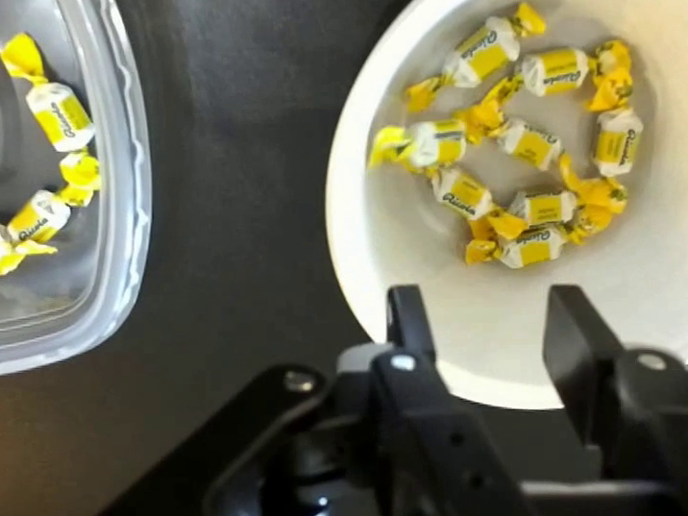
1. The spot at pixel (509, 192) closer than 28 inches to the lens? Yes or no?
Yes
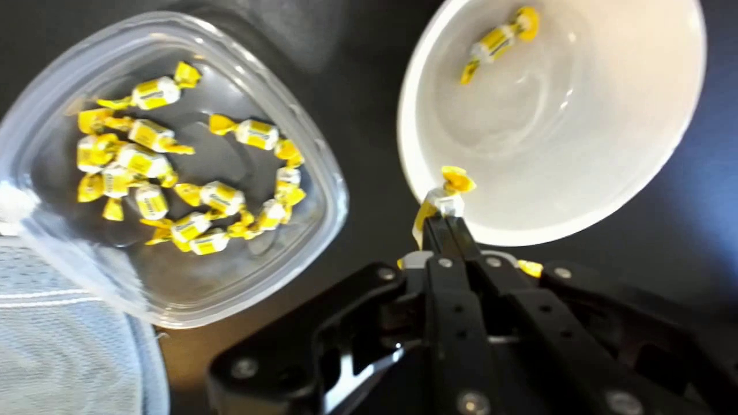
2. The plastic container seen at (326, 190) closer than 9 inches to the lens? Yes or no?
No
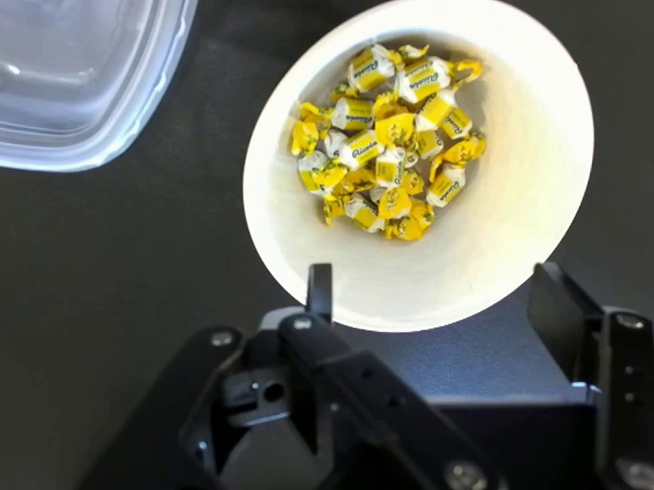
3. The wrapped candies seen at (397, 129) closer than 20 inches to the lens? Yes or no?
Yes
